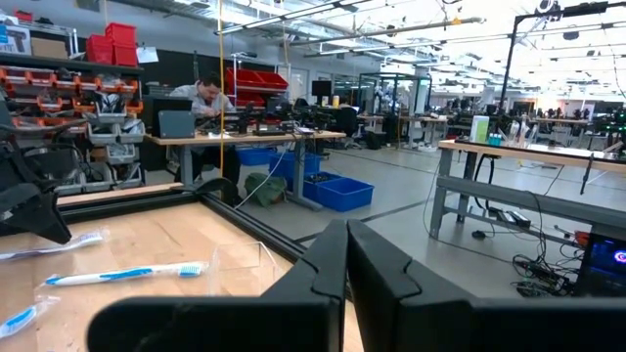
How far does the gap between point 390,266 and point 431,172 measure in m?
5.052

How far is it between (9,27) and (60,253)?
2023 mm

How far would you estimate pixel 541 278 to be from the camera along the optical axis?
81.48 inches

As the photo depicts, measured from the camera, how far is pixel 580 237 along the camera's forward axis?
1.991 metres

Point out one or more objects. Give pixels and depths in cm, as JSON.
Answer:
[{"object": "person", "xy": [208, 98], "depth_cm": 255.1}]

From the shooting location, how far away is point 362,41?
5.399 m

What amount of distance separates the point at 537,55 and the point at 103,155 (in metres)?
5.515

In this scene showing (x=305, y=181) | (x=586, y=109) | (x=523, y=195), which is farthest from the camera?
(x=586, y=109)

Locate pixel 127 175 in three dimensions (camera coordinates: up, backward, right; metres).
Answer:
(0.011, -2.032, -1.209)

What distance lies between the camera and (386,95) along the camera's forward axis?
223.07 inches

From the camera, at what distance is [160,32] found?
457.6 centimetres

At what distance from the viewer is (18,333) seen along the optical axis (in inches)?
12.61

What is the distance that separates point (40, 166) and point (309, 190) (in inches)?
114.03

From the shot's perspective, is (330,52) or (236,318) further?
(330,52)

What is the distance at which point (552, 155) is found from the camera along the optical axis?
1883 millimetres

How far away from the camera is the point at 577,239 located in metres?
2.019

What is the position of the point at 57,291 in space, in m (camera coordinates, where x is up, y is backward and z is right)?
(-0.142, -0.387, -0.319)

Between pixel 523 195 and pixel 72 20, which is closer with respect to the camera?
pixel 523 195
